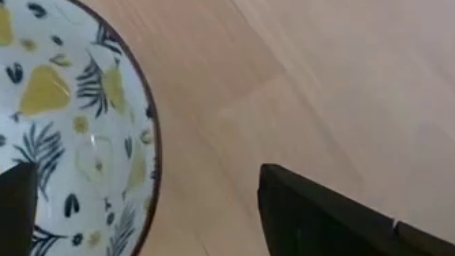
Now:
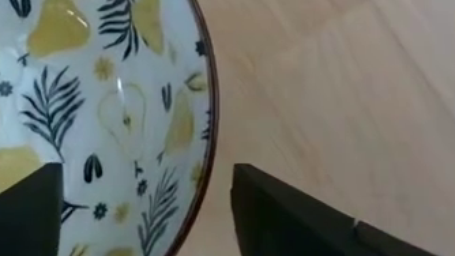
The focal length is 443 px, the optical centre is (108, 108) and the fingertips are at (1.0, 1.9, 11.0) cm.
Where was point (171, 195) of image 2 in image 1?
[130, 221]
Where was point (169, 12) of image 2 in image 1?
[128, 84]
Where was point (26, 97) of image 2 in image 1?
[17, 147]
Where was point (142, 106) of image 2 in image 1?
[110, 154]
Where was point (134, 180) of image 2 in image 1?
[104, 213]
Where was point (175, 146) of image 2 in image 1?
[133, 185]
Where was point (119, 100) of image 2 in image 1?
[92, 149]
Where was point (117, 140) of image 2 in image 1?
[91, 182]
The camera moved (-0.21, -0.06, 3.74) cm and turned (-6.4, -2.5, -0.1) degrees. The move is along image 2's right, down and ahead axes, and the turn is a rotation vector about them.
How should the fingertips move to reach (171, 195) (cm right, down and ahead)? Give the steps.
Match in image 1: (130, 221)
Lens distortion: small
Corrected for the turn = (130, 221) rotated by (6.4, 2.5, 0.1) degrees = (149, 170)
Disparity in y = 170 - 195 = -25 px
Pixels from centre = 170 - 108 = 62 px
Depth = (focal length * move down - pixels from centre * move ahead) / disparity = (443 * (-0.06) - 62 * 3.74) / (-25) = (-26.58 - 231.88) / (-25) = -258.46 / (-25) = 10.3 cm
Right of the camera = (x - centre x) * depth / focal length = (171 - 108) * 10.3 / 443 = 1.5 cm
Down from the camera = (y - centre y) * depth / focal length = (195 - 108) * 10.3 / 443 = 2.0 cm
Offset = (right, down, depth) - fingertips = (1.5, 2.0, 10.3) - (1.0, 1.9, 11.0) = (0.5, 0.1, -0.7) cm
Would the fingertips close on that exact spot? yes
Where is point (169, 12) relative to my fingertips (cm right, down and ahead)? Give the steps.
Match in image 1: (128, 84)
Lens distortion: small
Corrected for the turn = (128, 84) rotated by (6.4, 2.5, 0.1) degrees = (148, 34)
Disparity in y = 34 - 12 = 22 px
Pixels from centre = 34 - 108 = -74 px
Depth = (focal length * move down - pixels from centre * move ahead) / disparity = (443 * (-0.06) - (-74) * 3.74) / 22 = (-26.58 - (-276.76)) / 22 = 250.18 / 22 = 11.4 cm
Right of the camera = (x - centre x) * depth / focal length = (169 - 108) * 11.4 / 443 = 1.6 cm
Down from the camera = (y - centre y) * depth / focal length = (12 - 108) * 11.4 / 443 = -2.5 cm
Offset = (right, down, depth) - fingertips = (1.6, -2.5, 11.4) - (1.0, 1.9, 11.0) = (0.6, -4.4, 0.4) cm
Would the fingertips close on that exact spot? no
